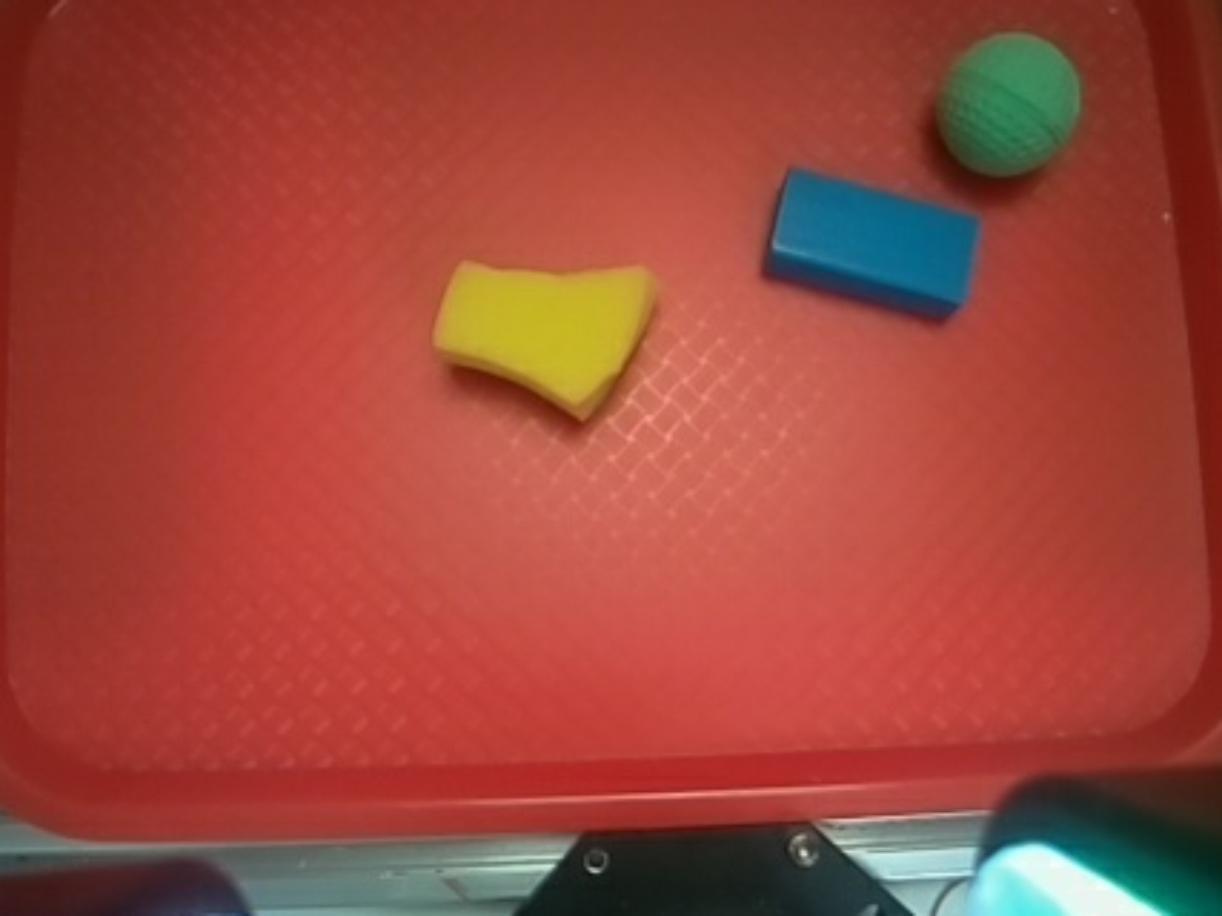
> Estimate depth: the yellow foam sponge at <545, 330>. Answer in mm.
270 mm
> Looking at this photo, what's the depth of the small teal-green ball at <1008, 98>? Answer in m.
0.268 m
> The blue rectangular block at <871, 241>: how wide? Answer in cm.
3.3 cm
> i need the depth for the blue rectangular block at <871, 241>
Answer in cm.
28.1 cm
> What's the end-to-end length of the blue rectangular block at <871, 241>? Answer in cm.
6.1 cm
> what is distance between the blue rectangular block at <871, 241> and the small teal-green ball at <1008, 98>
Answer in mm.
56 mm
